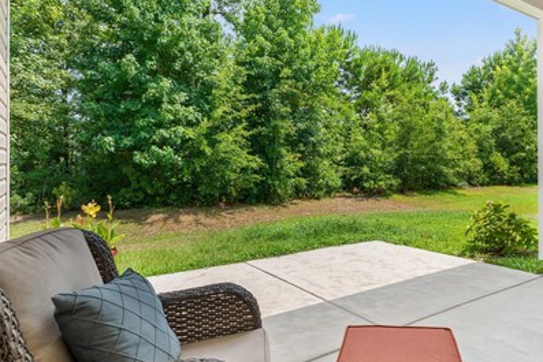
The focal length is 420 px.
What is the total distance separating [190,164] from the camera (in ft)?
23.9

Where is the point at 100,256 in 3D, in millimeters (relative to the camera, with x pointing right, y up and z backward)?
(-666, -294, -1812)

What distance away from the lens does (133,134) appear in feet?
23.2

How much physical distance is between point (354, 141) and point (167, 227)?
13.5 ft

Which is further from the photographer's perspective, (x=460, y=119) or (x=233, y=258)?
(x=460, y=119)

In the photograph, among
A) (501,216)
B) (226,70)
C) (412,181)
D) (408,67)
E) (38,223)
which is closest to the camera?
(501,216)

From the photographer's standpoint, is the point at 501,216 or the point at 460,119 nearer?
the point at 501,216

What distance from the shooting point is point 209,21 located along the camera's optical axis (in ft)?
24.8

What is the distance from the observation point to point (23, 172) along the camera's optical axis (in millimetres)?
6576

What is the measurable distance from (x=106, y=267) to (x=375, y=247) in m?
3.99

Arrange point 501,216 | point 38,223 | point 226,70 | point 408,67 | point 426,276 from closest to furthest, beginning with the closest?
point 426,276 → point 501,216 → point 38,223 → point 226,70 → point 408,67

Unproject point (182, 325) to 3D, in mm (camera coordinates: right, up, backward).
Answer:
(-343, -574, -1784)

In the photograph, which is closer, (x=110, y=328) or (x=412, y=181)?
(x=110, y=328)

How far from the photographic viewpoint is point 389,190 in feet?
29.8

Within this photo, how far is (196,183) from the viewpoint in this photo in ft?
24.5

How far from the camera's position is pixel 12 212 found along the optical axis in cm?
635

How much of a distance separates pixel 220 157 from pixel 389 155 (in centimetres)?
382

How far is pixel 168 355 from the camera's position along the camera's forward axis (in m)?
1.43

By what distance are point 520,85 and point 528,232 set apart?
30.5ft

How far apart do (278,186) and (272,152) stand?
644 mm

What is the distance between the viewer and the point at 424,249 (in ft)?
17.1

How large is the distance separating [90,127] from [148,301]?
6015mm

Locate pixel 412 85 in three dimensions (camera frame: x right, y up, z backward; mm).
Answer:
(3884, 2643, -11145)
